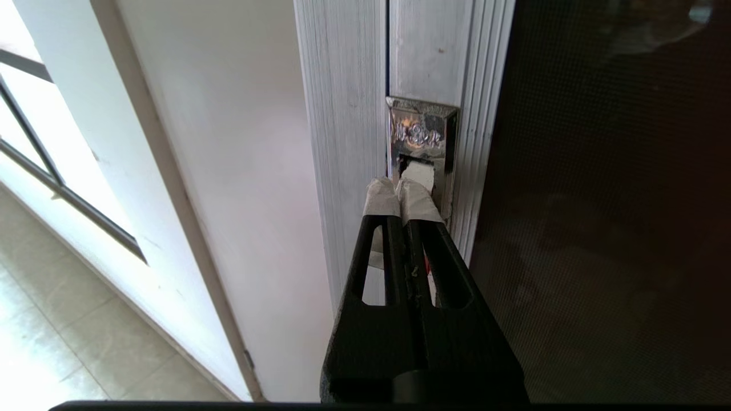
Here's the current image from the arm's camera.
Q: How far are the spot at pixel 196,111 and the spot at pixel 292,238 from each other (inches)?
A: 10.2 in.
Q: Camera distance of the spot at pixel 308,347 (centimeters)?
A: 80.5 cm.
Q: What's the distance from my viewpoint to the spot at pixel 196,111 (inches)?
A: 23.8 in.
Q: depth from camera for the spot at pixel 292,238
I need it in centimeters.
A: 61.1 cm.
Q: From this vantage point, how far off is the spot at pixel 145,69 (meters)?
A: 0.650 m.
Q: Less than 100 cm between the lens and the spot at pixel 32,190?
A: No.
